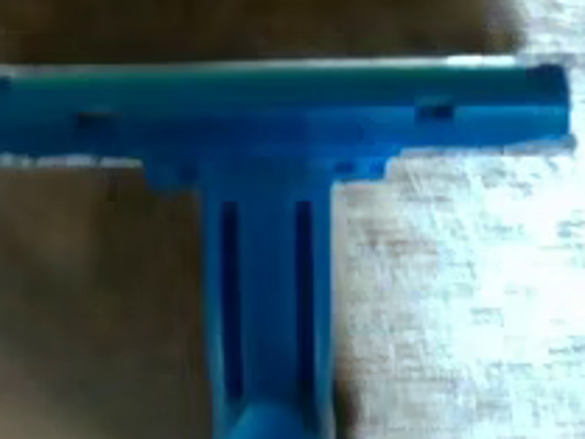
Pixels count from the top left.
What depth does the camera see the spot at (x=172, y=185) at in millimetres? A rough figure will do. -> Measured from the camera, the spot at (x=172, y=185) is 71 mm away.
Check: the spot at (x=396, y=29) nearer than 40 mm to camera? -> No.
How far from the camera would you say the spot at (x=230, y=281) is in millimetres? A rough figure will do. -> The range from the camera to the spot at (x=230, y=281) is 73 mm.
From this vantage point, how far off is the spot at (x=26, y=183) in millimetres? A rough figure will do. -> The spot at (x=26, y=183) has a depth from the camera of 77 mm.
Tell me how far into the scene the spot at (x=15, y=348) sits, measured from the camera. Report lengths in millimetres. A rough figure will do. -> The spot at (x=15, y=348) sits 89 mm from the camera.
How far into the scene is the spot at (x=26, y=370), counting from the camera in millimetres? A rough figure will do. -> The range from the camera to the spot at (x=26, y=370) is 91 mm.
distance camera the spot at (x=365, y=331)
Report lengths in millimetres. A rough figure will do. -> From where the picture was taken, the spot at (x=365, y=331) is about 91 mm away.
